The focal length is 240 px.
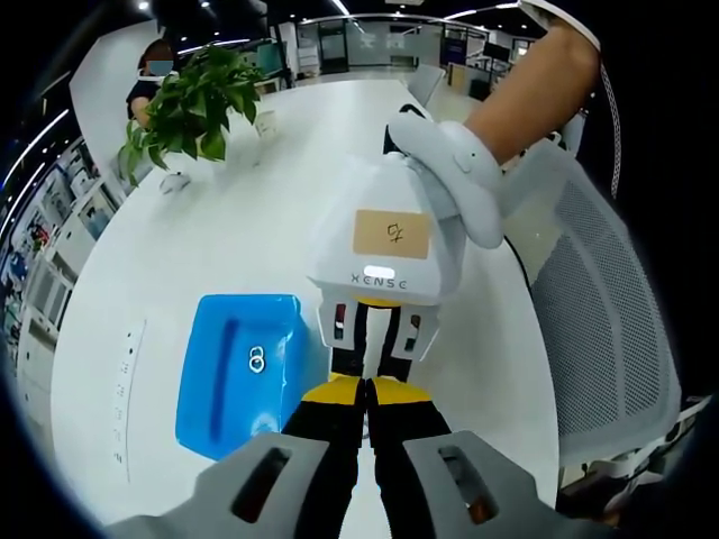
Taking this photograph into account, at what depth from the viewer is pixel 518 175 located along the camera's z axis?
0.305 m

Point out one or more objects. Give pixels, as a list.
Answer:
- mesh chair [607, 313]

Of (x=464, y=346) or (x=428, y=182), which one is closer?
(x=428, y=182)

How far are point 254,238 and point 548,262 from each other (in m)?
0.484

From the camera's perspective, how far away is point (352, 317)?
15.9 centimetres

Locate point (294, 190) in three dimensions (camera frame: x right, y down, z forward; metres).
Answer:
(-0.129, -0.148, 0.409)

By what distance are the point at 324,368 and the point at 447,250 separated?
0.189 meters

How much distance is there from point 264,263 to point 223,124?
34.5 cm

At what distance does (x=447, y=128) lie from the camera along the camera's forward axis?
2.80 inches

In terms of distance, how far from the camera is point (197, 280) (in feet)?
0.974

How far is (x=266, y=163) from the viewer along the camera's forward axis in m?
0.488

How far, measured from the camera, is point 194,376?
17.8cm

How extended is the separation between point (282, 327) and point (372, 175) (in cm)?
21.3

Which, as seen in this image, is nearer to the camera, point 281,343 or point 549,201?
point 281,343

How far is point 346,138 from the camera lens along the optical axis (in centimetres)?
54.0

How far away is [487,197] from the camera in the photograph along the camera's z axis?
7.2cm

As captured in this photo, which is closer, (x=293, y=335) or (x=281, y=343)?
(x=293, y=335)

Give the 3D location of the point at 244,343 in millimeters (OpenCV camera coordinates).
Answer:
(-138, 84, 239)
